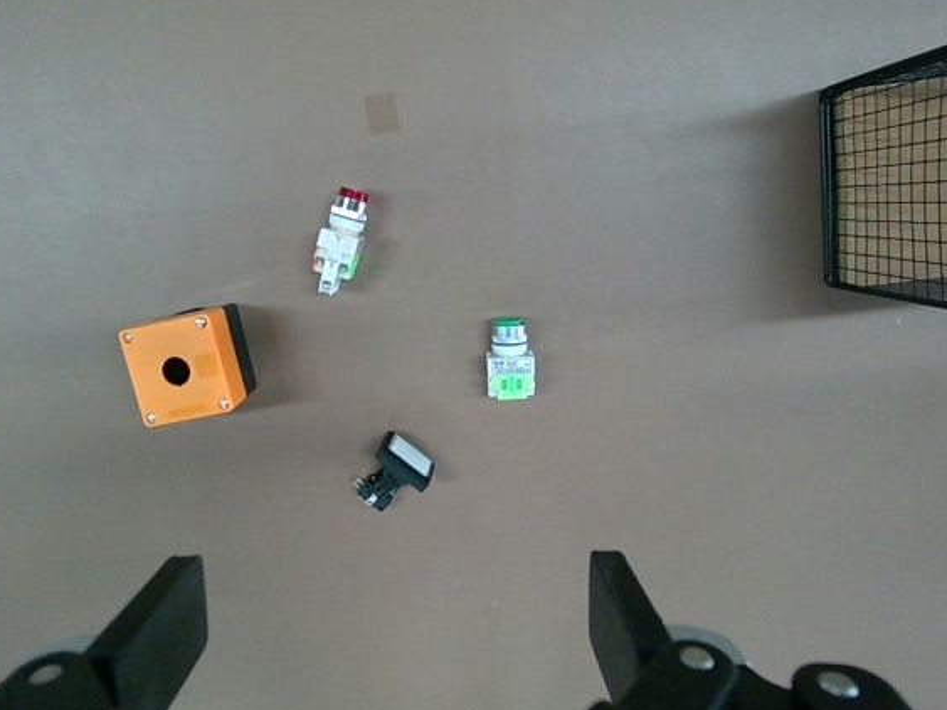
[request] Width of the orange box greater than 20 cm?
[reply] no
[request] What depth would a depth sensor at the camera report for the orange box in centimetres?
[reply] 48.4 cm
